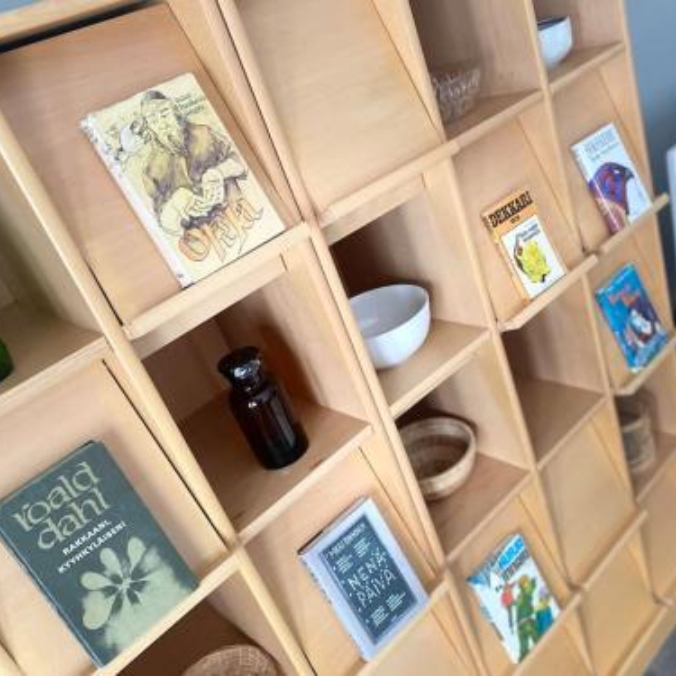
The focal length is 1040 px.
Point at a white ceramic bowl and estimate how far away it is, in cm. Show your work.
Pixel: (392, 321)
Edge pixels: (384, 366), (399, 285)
Size in pixels = sqrt((399 - 384)**2 + (366 - 285)**2) = 82 px
Real size ~ 11.9 cm
Distance = focal length * real size / size in pixels = 1040 * 11.9 / 82 = 150.9 cm
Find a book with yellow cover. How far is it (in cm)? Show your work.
Pixel: (184, 177)
Edge pixels: (128, 98), (238, 256)
Size in pixels = sqrt((238 - 128)**2 + (256 - 98)**2) = 193 px
Real size ~ 20.7 cm
Distance = focal length * real size / size in pixels = 1040 * 20.7 / 193 = 111.5 cm
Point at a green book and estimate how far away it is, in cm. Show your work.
Pixel: (92, 550)
Edge pixels: (40, 475), (148, 628)
Size in pixels = sqrt((148 - 40)**2 + (628 - 475)**2) = 187 px
Real size ~ 19.6 cm
Distance = focal length * real size / size in pixels = 1040 * 19.6 / 187 = 109.0 cm
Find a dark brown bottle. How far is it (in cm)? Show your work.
Pixel: (262, 410)
Edge pixels: (235, 350), (291, 464)
Size in pixels = sqrt((291 - 235)**2 + (464 - 350)**2) = 127 px
Real size ~ 15.3 cm
Distance = focal length * real size / size in pixels = 1040 * 15.3 / 127 = 125.3 cm
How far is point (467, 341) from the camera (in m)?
1.437
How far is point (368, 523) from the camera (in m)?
1.358
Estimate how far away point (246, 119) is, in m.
1.145
